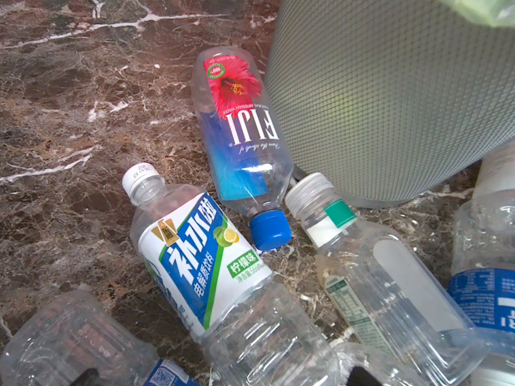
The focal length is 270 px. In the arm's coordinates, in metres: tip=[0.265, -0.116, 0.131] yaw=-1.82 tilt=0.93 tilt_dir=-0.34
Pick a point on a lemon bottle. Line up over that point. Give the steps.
Lemon bottle: at (206, 265)
Where the gripper would land: (198, 376)
Gap right in the picture ~ -0.001 m
Gap up in the picture ~ 0.060 m
Picture right, in the arm's axes = (cos(yaw), sin(yaw)) = (cos(-1.82), sin(-1.82)) = (-0.247, -0.969)
Picture up, in the arm's axes = (-sin(yaw), cos(yaw)) = (0.969, -0.247)
Move = gap right * picture right + gap up * picture up = -0.001 * (-0.247, -0.969) + 0.060 * (0.969, -0.247) = (0.058, -0.014) m
Target = tip + move = (0.265, -0.116) + (0.058, -0.014) = (0.323, -0.130) m
Length of the move = sqrt(0.058**2 + (-0.014)**2) = 0.060 m
Lined up already (within 0.02 m)? 0.060 >= 0.02, so no
